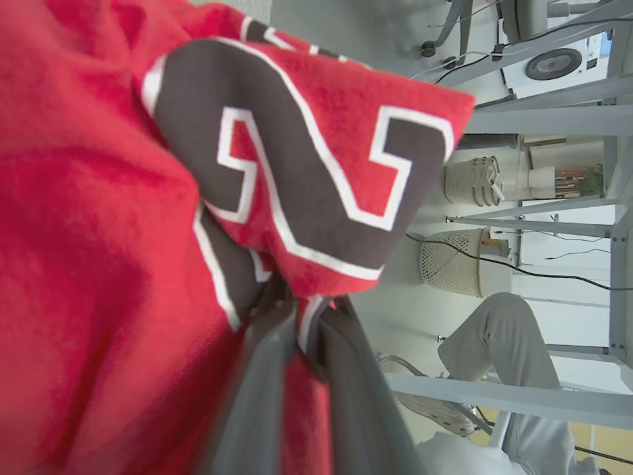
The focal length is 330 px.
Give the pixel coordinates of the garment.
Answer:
(37, 217)

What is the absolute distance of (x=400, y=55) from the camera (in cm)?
139.8

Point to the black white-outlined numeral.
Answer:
(294, 165)

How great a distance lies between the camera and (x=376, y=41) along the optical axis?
1.237 m

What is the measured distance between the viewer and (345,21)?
42.67 inches

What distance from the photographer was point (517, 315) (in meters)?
0.858
